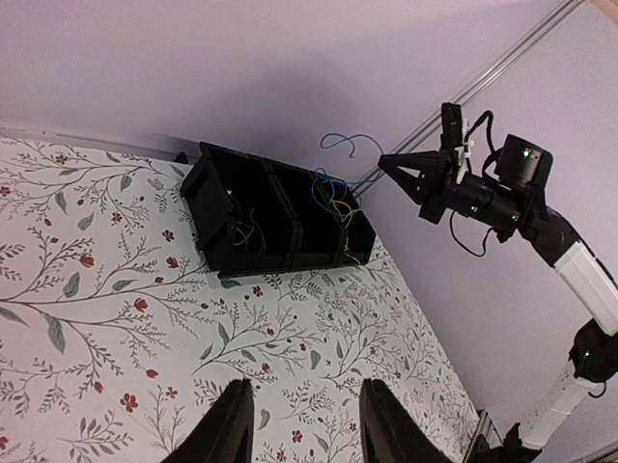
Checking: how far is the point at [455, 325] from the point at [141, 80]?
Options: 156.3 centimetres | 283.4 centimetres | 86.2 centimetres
86.2 centimetres
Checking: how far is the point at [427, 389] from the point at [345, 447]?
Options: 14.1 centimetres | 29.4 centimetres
29.4 centimetres
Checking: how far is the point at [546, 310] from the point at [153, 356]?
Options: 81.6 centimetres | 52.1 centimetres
81.6 centimetres
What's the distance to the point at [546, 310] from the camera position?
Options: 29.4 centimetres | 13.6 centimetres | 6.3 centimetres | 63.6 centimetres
63.6 centimetres
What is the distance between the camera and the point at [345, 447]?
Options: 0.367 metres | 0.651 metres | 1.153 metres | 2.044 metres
0.367 metres
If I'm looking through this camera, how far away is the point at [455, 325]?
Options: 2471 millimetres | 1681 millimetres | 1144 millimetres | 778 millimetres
778 millimetres
